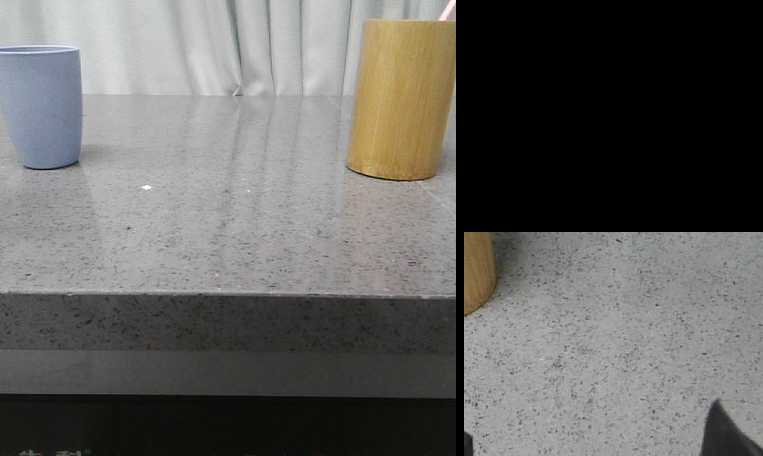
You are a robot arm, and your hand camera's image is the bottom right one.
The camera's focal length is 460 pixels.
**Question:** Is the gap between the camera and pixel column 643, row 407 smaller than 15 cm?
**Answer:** No.

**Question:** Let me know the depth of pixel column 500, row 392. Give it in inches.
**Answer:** 12.0

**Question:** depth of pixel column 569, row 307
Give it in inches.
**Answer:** 13.8

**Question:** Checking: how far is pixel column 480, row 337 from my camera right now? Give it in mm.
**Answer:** 327

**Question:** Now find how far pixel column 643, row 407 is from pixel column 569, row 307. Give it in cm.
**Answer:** 9.7

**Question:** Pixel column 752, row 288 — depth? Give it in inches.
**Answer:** 14.8

